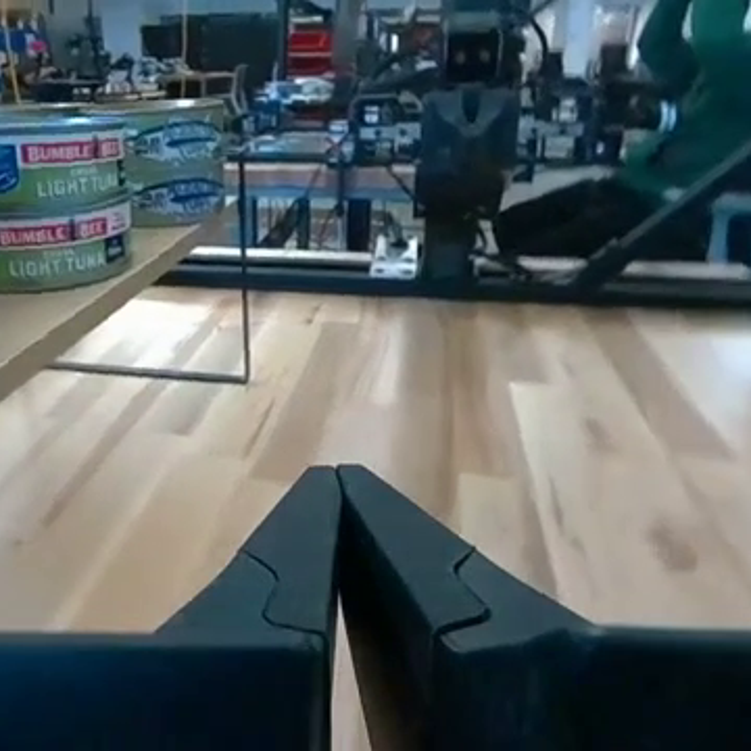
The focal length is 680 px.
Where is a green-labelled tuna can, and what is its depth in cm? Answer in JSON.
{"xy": [176, 126], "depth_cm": 38.0}
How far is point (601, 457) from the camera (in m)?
0.43
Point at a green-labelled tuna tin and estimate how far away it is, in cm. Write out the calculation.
Position in the image: (36, 253)
Edge pixels: (43, 217), (57, 289)
Apparent size = √((57 - 43)² + (289 - 217)²) = 73 px
Actual size ≈ 2.9 cm
Depth = focal length · actual size / apparent size = 680 · 2.9 / 73 = 27.0 cm
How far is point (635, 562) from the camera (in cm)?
34.1
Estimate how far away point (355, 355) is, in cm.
58.8
